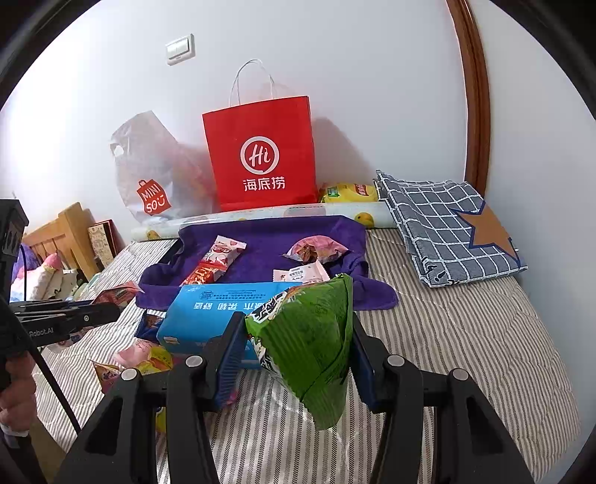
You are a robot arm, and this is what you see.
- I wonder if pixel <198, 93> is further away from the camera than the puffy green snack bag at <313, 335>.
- yes
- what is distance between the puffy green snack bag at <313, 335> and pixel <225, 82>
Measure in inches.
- 24.9 in
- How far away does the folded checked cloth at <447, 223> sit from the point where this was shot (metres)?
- 0.376 m
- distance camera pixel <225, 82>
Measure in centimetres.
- 44.4 cm
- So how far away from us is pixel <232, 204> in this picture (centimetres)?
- 51.8 cm
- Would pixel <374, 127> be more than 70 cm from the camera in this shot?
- no
